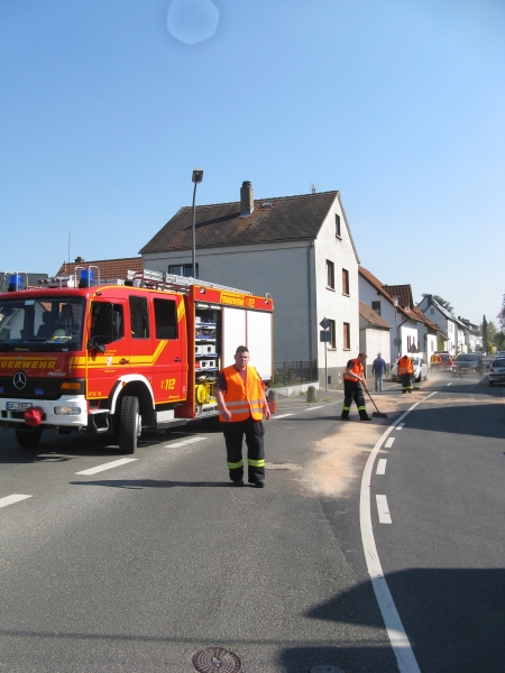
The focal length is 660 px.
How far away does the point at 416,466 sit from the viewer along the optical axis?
32.8 ft

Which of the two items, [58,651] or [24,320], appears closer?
[58,651]

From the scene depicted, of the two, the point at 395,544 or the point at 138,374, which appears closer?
the point at 395,544

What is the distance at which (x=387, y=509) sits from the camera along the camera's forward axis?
712 centimetres

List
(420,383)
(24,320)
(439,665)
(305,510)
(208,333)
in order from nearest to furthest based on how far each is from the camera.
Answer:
(439,665)
(305,510)
(24,320)
(208,333)
(420,383)

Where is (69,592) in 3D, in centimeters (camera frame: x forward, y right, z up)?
(452, -126, -176)

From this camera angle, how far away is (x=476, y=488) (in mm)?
8344

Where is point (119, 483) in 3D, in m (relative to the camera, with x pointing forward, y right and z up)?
(8.15, -1.64, -1.82)

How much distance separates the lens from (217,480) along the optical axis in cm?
848

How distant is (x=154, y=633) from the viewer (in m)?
3.91

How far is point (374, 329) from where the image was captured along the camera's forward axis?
4656cm

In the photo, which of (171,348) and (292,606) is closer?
(292,606)

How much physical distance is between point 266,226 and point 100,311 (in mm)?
24099

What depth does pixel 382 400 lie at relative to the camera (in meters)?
23.9

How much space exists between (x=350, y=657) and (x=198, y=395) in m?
9.18

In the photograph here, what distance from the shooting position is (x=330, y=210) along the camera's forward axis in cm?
3422

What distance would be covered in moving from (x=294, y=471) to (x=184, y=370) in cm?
375

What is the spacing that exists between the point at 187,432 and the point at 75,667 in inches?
418

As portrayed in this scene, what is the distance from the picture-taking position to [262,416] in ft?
26.6

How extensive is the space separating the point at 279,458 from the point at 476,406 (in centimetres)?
1330

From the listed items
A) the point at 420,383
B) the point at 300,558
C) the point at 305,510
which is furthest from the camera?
the point at 420,383

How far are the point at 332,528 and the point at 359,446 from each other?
5768mm

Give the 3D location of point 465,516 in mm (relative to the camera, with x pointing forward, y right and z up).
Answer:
(6855, 2211, -1873)
